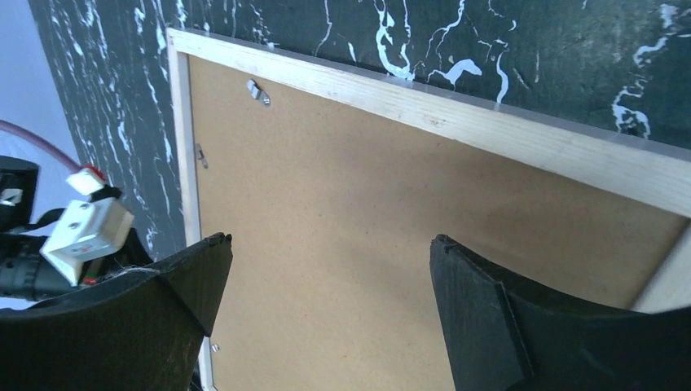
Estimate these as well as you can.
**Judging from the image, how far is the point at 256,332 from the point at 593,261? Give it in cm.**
The direct distance between the point at 256,332 and the point at 593,261 works out to 29.5 cm.

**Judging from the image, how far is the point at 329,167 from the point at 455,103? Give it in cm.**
The direct distance between the point at 329,167 and the point at 455,103 works out to 9.3 cm.

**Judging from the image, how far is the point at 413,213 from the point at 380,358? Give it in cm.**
The direct distance between the point at 413,213 and the point at 380,358 works out to 11.0 cm.

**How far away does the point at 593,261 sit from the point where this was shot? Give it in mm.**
The camera is separated from the point at 593,261 by 134 mm.

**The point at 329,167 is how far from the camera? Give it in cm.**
Relative to the camera, the point at 329,167 sits at a depth of 21.3 cm.

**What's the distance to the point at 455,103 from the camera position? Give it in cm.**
From the lens, the point at 455,103 is about 14.0 cm away.

